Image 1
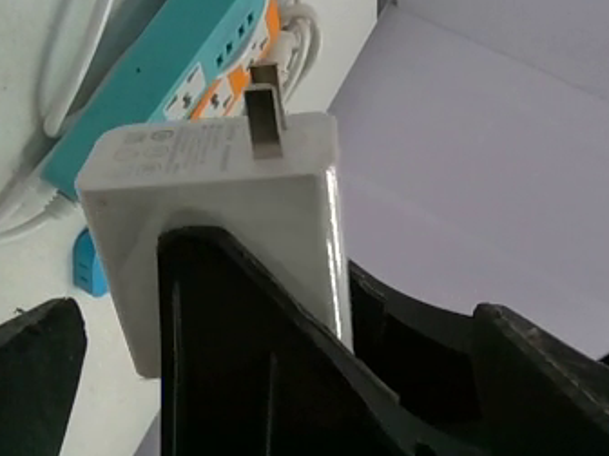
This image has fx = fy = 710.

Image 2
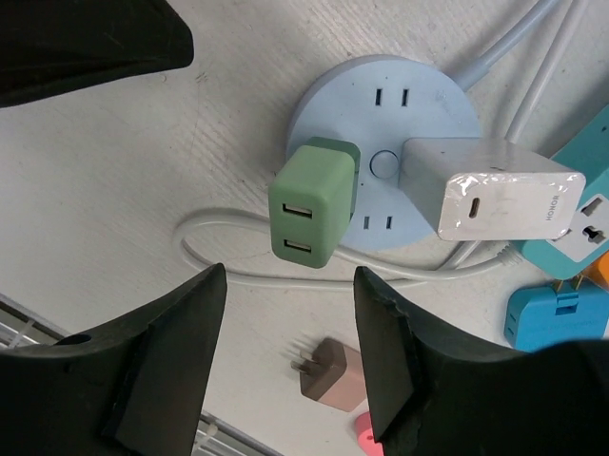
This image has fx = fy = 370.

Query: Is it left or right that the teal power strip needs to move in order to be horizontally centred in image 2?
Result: Left.
